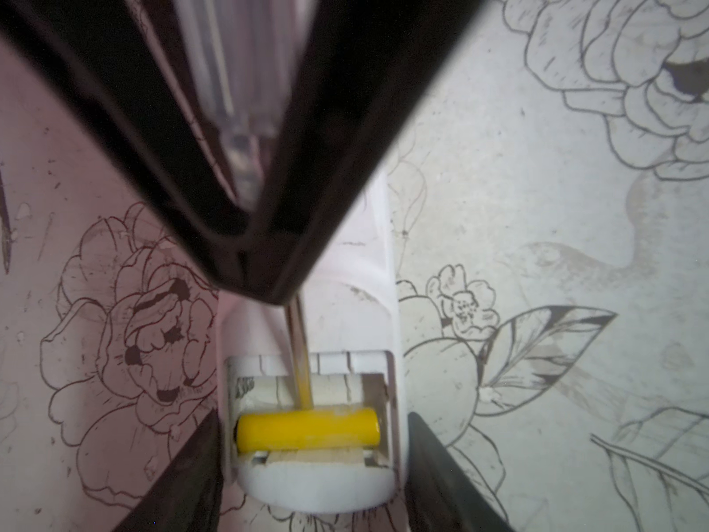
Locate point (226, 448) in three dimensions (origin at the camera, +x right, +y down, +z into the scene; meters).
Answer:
(-0.038, 0.050, 0.084)

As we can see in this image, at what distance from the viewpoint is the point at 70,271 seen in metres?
0.103

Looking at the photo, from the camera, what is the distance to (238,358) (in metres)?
0.085

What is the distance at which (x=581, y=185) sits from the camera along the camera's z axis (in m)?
0.112

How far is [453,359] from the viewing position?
0.105m

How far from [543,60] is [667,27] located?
0.040m

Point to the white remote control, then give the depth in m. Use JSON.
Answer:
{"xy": [319, 488], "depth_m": 0.085}

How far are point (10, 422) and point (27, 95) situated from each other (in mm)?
128

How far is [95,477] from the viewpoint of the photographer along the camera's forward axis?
0.316ft

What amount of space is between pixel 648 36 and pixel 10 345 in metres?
0.258

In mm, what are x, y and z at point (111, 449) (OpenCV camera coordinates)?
(-88, 62, 97)

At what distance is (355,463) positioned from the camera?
3.42 inches

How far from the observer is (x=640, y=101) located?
115 mm

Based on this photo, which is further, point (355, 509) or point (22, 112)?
point (22, 112)

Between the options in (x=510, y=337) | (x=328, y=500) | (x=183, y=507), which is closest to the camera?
(x=183, y=507)

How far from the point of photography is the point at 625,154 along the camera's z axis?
0.113 m

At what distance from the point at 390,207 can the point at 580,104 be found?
0.073 metres

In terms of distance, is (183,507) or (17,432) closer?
(183,507)
